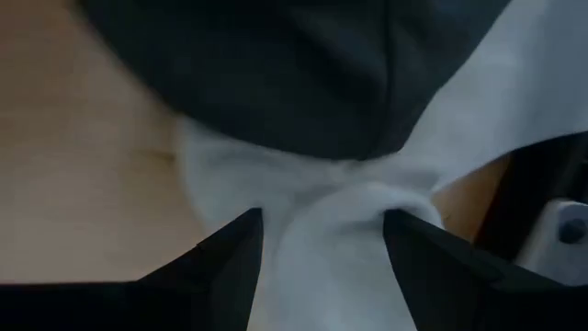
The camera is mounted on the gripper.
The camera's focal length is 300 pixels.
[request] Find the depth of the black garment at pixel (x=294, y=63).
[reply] About 0.098 m.
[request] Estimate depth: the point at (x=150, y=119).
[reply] About 0.105 m.
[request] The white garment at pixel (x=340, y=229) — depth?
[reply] About 0.114 m.
